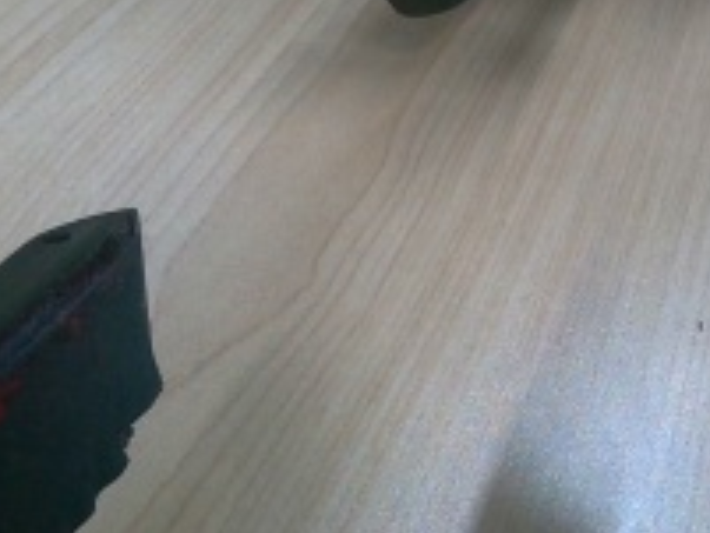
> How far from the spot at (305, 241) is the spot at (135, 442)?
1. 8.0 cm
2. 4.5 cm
2
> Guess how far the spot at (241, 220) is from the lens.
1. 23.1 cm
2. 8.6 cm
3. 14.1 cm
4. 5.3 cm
3
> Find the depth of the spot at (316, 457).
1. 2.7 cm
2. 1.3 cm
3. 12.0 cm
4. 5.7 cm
3
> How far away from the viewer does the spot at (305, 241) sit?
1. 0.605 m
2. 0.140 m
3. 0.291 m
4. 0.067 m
2
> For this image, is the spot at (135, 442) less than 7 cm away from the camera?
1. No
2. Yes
1
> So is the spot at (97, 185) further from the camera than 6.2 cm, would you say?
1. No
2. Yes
2
